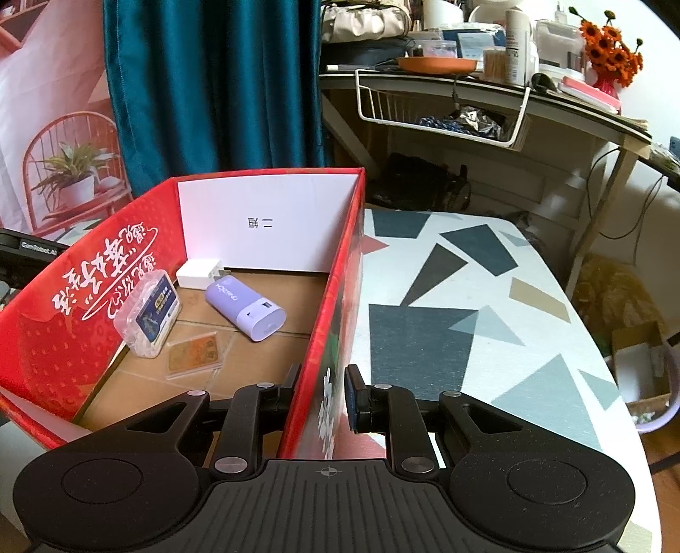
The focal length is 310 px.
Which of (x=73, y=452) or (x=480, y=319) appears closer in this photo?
(x=73, y=452)

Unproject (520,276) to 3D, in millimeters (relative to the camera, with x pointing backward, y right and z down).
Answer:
(-367, 261, -28)

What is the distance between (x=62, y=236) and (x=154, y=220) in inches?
20.41

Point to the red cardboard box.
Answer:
(340, 272)

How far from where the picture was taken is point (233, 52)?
430 millimetres

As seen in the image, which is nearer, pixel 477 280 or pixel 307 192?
pixel 307 192

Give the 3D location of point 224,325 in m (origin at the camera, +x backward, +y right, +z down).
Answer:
(-0.278, -0.091, 0.025)

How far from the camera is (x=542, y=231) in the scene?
35.67 inches

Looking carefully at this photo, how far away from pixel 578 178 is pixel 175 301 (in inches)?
44.00

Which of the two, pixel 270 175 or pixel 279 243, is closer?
pixel 270 175

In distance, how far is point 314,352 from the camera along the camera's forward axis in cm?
11.2

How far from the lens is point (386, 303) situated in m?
0.334

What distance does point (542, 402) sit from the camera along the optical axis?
0.719ft

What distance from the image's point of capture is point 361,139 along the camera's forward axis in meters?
0.890

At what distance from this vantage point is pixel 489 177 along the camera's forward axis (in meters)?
0.940

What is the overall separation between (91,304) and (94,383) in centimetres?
7.0

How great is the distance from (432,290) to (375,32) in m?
0.620

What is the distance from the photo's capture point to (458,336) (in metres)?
0.290
